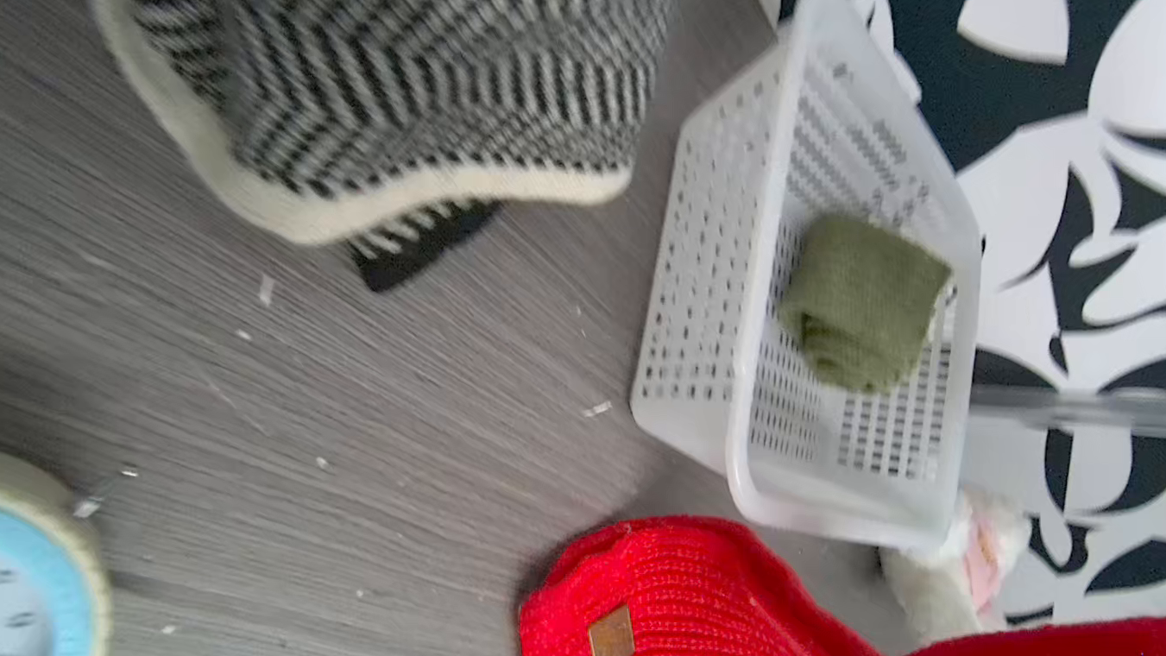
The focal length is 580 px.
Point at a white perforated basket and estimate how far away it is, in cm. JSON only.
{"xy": [812, 140], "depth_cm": 38.4}
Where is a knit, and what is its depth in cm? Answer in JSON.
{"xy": [859, 302], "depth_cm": 43.9}
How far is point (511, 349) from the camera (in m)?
0.302
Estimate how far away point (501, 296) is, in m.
0.298
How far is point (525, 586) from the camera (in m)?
0.315
